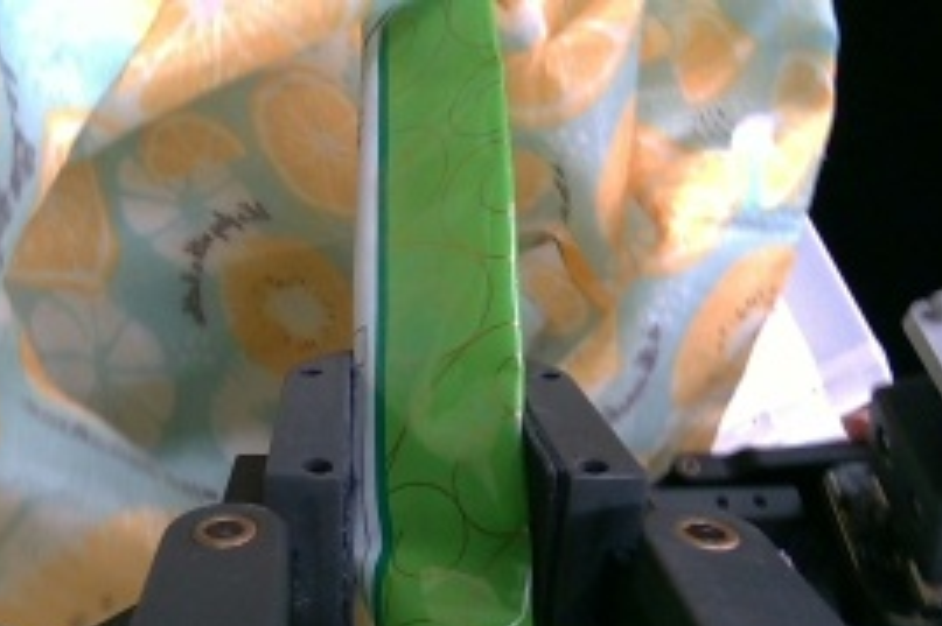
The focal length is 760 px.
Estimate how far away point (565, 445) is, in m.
0.08
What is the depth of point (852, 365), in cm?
48.4
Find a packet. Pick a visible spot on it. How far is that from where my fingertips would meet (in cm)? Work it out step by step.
Where the fingertips would meet: pixel (436, 470), depth ~ 11.4 cm
Packet: pixel (442, 403), depth ~ 9.0 cm
Ahead = object depth - fingertip depth = 9.0 - 11.4 = -2.4 cm
Right of the fingertips ~ -0.1 cm
Down from the fingertips ~ -0.9 cm
Straight-line distance = sqrt(ahead**2 + right**2 + down**2) = sqrt((-2.4)**2 + (-0.1)**2 + (-0.9)**2) = 2.6 cm
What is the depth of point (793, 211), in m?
0.21
